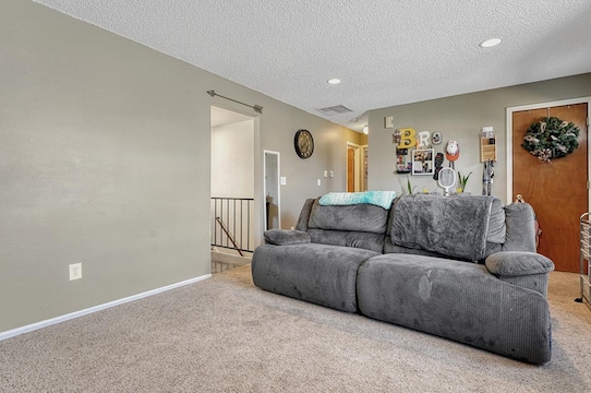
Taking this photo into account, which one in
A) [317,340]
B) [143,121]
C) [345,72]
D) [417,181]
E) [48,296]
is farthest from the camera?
[417,181]

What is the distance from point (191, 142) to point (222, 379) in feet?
7.94

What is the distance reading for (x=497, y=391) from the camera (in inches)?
54.5

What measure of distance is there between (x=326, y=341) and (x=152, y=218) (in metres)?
2.00

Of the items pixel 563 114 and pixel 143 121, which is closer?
pixel 143 121

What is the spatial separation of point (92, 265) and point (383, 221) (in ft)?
8.30

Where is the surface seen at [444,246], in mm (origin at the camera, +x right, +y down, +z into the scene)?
(1182, 391, 2290)

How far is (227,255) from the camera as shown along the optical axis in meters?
4.73

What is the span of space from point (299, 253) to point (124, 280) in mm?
1568

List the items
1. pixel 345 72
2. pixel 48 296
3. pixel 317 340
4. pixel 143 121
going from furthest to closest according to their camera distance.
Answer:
pixel 345 72 → pixel 143 121 → pixel 48 296 → pixel 317 340

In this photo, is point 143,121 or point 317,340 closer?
point 317,340

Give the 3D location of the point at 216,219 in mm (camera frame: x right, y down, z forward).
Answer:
(-1452, 431, 5586)

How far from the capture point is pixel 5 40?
6.86ft

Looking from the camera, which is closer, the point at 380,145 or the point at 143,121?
the point at 143,121

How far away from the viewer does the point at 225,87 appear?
3615 millimetres

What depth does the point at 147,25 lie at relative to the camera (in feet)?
8.15

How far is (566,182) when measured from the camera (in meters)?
3.44

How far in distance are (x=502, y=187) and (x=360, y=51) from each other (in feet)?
8.91

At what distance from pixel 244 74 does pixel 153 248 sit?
7.07ft

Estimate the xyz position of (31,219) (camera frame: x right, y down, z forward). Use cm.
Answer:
(-188, 16, 221)

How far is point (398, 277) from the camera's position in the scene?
203 cm

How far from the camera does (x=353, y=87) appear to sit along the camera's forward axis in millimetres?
3887

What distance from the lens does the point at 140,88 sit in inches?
111
